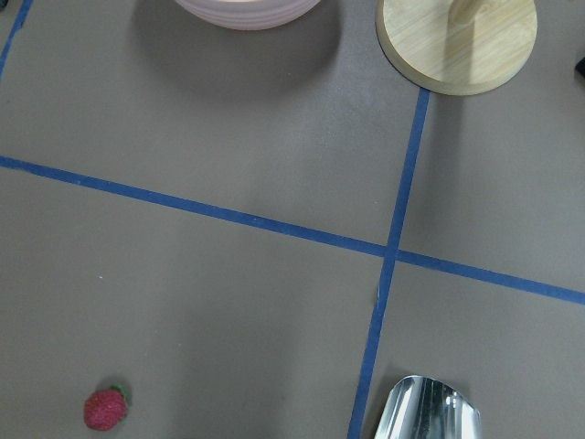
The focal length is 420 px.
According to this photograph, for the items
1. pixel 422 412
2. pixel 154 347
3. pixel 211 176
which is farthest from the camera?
pixel 211 176

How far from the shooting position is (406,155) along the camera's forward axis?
0.385 metres

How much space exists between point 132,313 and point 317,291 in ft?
0.525

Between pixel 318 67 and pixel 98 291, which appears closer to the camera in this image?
pixel 98 291

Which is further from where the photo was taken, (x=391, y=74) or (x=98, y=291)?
(x=391, y=74)

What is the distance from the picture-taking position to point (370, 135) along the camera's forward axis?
1.274ft

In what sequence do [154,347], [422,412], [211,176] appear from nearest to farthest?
[422,412] → [154,347] → [211,176]

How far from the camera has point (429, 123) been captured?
39.0 cm

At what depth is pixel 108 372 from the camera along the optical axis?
0.354 metres

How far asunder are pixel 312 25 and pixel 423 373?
0.333 metres

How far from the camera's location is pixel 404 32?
0.393 m

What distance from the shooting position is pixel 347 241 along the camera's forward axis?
371mm

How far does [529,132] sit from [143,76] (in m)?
0.364

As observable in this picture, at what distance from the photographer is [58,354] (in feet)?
1.170

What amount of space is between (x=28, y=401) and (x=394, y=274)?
0.325 metres

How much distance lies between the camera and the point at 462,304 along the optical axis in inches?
14.23

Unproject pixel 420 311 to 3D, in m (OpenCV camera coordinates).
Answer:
(0.109, 0.080, 0.361)

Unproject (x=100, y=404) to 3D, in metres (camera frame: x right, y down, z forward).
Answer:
(-0.151, 0.145, 0.329)

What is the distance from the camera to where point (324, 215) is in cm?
37.6

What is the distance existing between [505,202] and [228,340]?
0.271m

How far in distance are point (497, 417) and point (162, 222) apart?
1.073 ft

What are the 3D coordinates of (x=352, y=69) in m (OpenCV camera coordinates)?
(0.056, -0.141, 0.400)

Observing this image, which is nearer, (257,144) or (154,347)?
(154,347)
